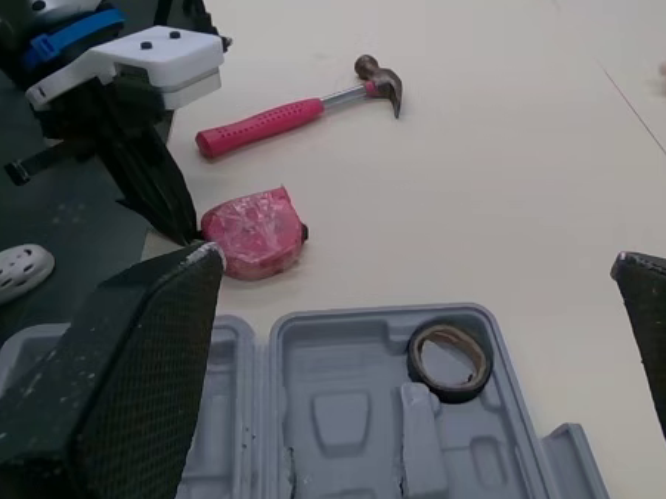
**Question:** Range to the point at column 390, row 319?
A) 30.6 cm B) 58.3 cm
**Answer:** A

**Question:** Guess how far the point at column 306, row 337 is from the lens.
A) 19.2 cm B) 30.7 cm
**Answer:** B

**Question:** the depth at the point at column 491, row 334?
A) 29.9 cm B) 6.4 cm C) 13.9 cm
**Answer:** A

